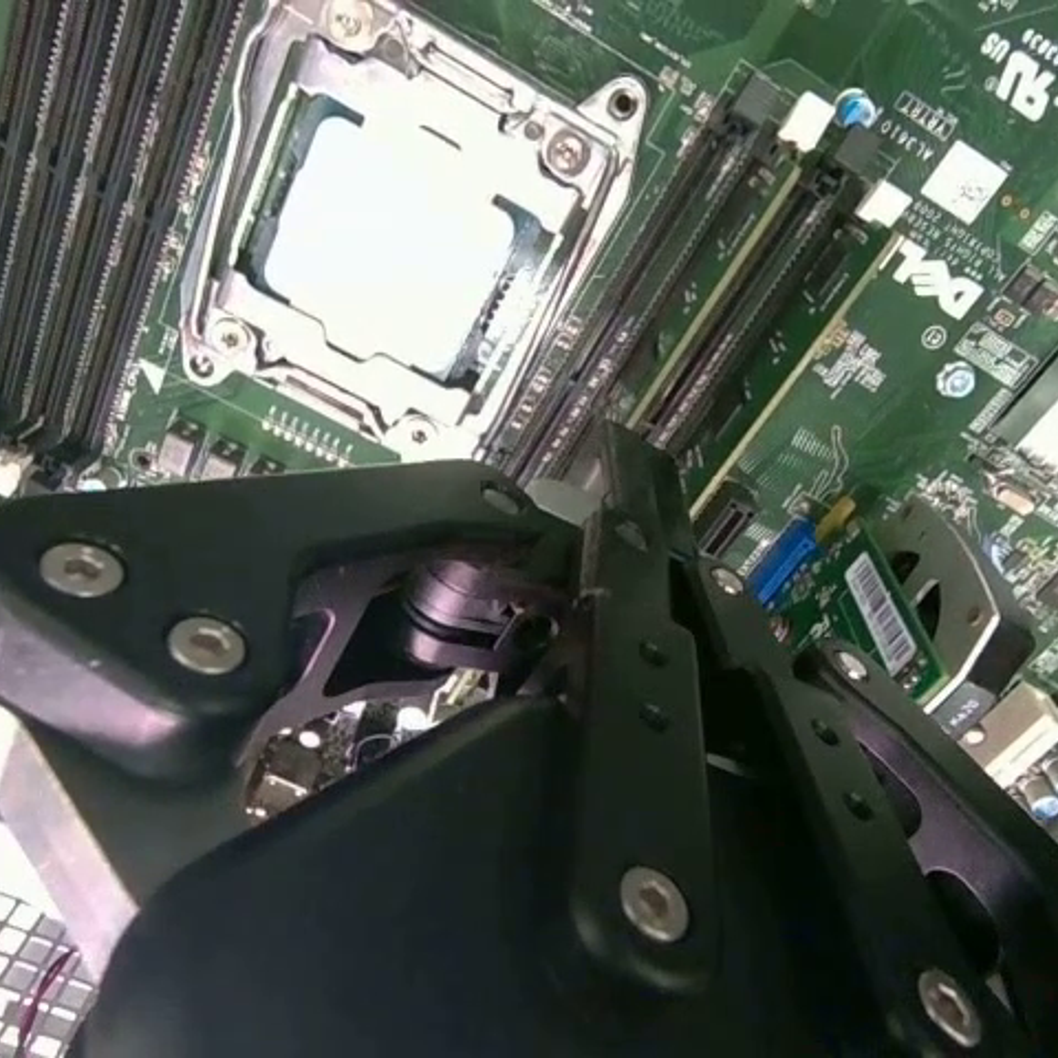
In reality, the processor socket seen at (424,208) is 3 in wide.
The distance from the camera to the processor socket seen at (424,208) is 7 in.
